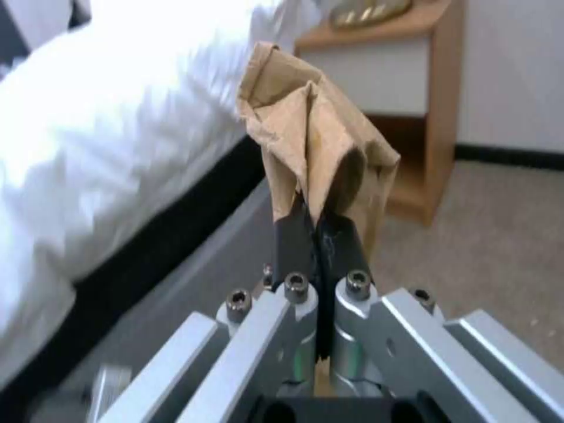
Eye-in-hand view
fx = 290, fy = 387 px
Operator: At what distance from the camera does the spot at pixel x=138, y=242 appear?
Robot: I'd estimate 65.1cm.
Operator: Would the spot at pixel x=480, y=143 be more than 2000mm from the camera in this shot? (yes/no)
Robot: no
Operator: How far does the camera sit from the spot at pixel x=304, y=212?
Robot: About 12.8cm.
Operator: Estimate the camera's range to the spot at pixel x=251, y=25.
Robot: Around 66.6cm.
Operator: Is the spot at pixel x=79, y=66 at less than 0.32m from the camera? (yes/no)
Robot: no
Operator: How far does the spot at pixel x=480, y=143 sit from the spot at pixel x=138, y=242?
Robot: It's about 108.8cm.
